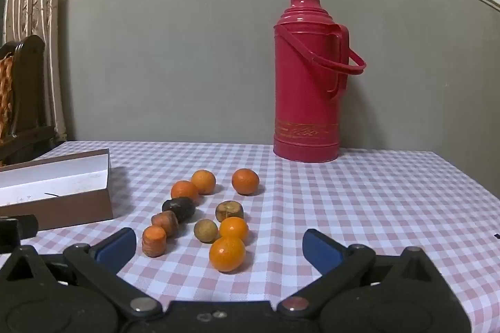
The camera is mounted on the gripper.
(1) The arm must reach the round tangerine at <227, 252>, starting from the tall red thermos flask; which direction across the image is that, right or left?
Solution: left
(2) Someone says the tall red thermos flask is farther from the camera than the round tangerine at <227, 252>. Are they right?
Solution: yes
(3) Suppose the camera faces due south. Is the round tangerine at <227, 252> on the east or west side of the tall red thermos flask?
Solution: east
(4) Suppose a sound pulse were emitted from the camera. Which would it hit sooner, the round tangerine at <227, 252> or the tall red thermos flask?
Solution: the round tangerine
